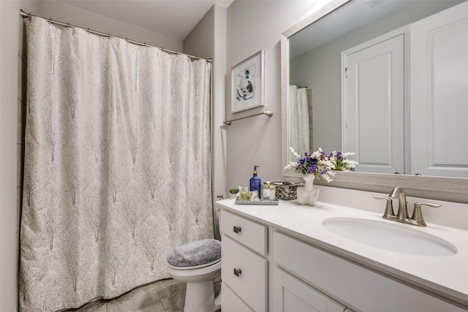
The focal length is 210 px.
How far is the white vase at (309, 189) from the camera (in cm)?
115.8
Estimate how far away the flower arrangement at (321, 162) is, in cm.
114.5
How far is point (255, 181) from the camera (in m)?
1.515
